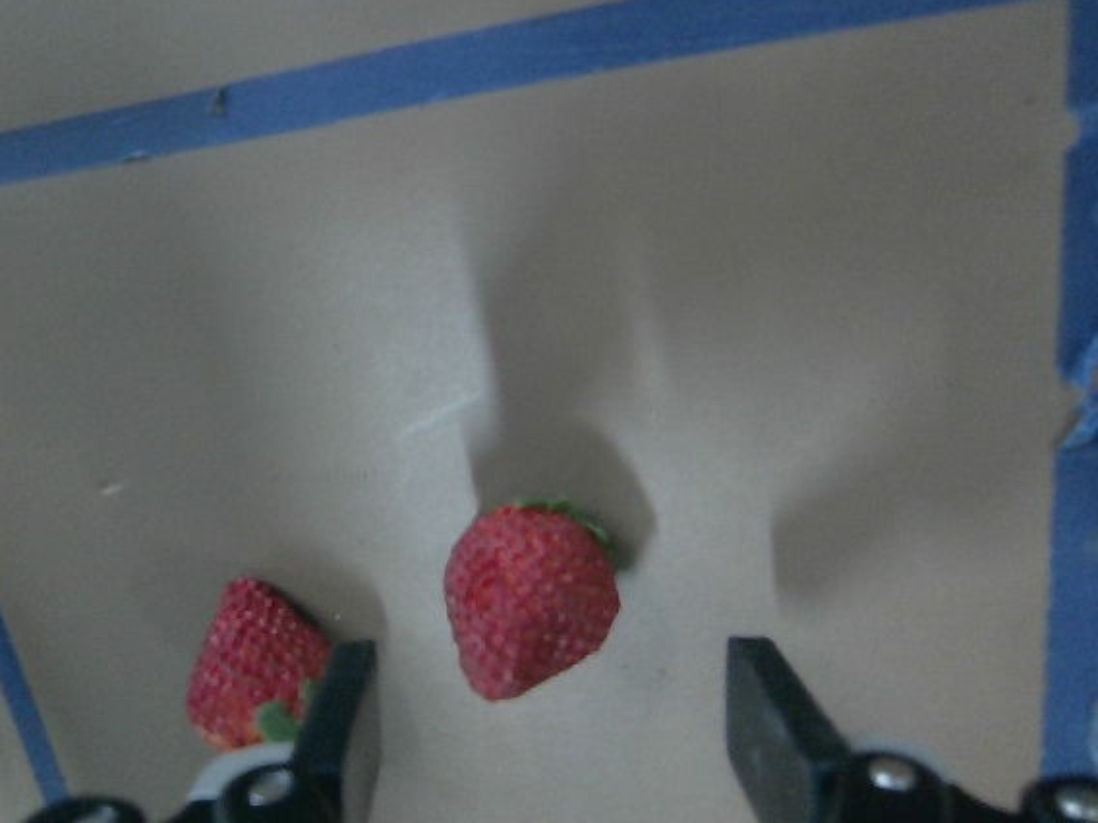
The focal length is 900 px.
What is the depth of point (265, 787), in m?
0.107
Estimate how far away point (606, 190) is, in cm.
14.8
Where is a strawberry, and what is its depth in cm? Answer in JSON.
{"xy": [532, 601], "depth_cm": 14.9}
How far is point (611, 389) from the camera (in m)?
0.159
